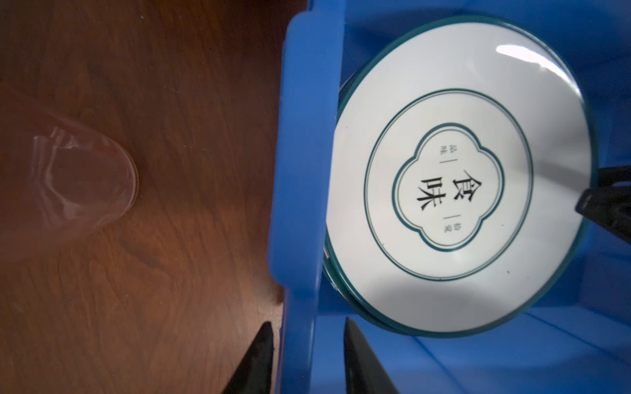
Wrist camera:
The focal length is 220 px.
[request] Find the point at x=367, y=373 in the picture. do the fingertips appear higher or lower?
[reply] higher
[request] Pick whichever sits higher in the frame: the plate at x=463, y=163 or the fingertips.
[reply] the plate at x=463, y=163
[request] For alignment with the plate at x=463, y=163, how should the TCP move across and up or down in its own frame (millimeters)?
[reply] right 116 mm, up 40 mm
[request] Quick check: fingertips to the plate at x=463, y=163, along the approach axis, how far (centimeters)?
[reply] 9.7 cm
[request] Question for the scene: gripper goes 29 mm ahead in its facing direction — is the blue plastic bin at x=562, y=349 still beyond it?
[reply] yes
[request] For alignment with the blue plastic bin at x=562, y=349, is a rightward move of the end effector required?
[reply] yes
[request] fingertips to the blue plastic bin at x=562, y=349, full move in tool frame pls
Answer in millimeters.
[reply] right 196 mm, down 82 mm, forward 42 mm
